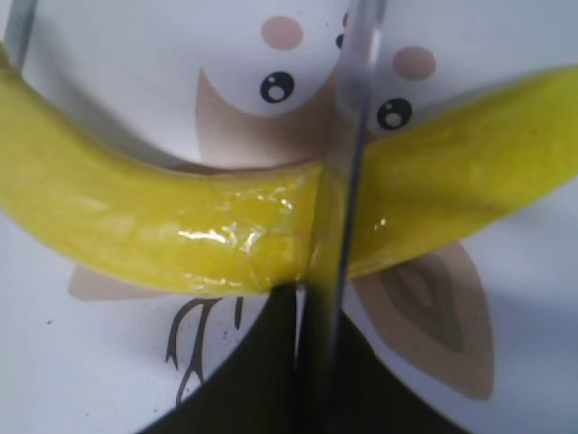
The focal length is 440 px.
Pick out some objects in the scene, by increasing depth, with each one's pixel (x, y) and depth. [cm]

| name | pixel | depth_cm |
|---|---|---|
| yellow banana | [436, 183] | 10.5 |
| white cartoon cutting board | [483, 326] | 13.1 |

